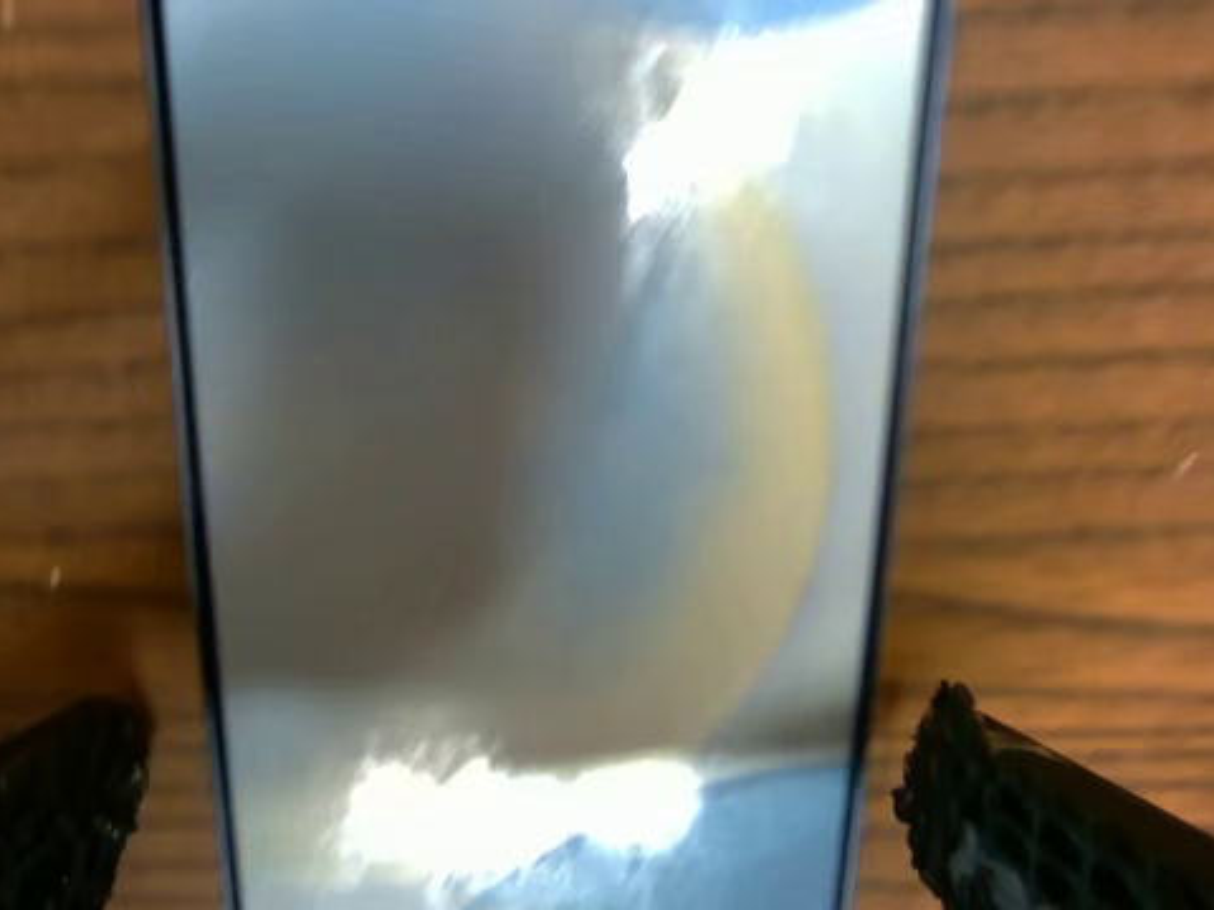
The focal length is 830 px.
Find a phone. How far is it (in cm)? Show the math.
Pixel: (550, 216)
Opposite edges: (185, 455), (894, 455)
Size in pixels = 894 - 185 = 709 px
Physical size: about 8.1 cm
Distance from the camera = focal length * physical size / size in pixels = 830 * 8.1 / 709 = 9.5 cm
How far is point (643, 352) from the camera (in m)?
0.092
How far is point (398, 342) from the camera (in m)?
0.089
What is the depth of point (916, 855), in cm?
10.1
